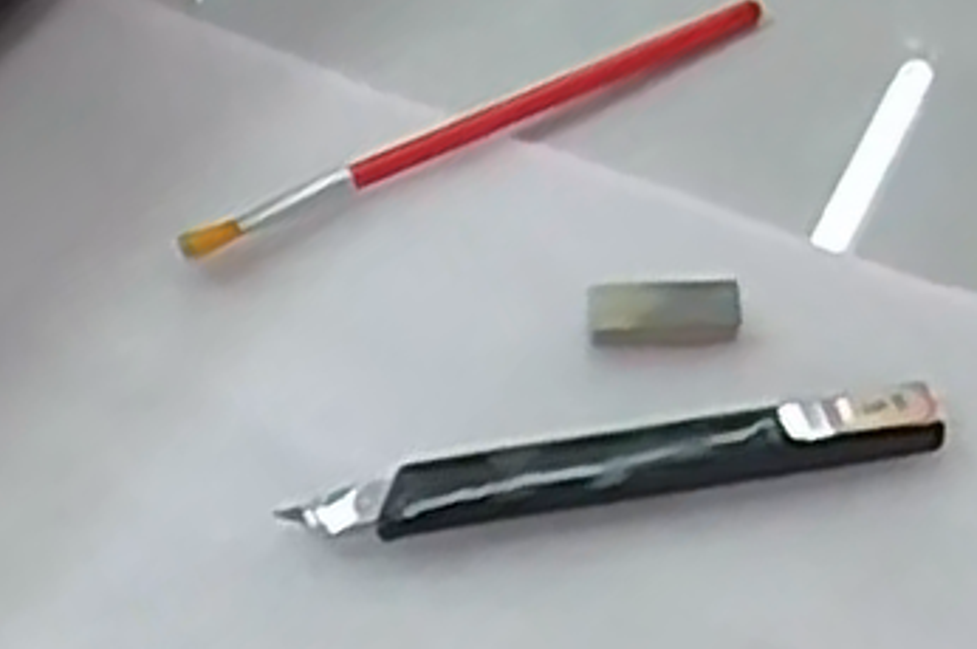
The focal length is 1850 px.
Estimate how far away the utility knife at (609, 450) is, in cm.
38.8
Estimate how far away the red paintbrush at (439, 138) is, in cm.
46.1
